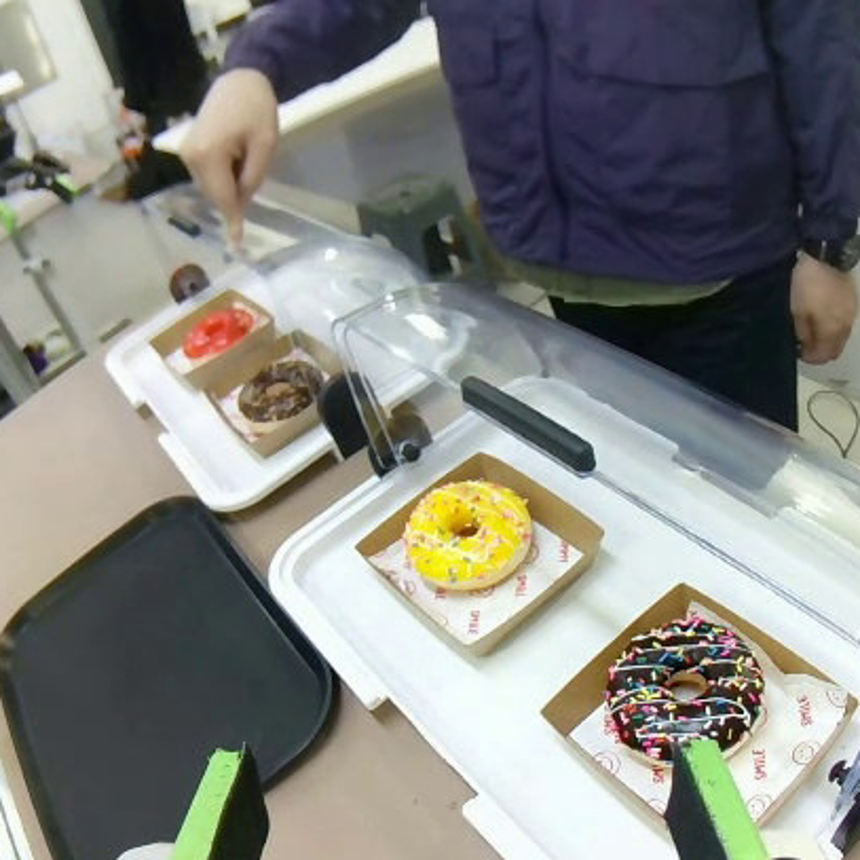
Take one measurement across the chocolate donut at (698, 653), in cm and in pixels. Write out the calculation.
True span ~ 9.0 cm
Edges: (610, 711), (758, 669)
Span in the image = sqrt((758 - 610)**2 + (711 - 669)**2) = 154 px
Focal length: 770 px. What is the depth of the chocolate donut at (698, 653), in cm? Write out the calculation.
Distance = focal length * true span / span in the image = 770 * 9.0 / 154 = 45.0 cm
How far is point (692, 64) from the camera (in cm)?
51.2
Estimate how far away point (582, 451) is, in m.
0.35
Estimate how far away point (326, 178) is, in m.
3.52
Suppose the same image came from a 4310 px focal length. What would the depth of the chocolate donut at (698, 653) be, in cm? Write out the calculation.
Distance = focal length * true span / span in the image = 4310 * 9.0 / 154 = 251.9 cm
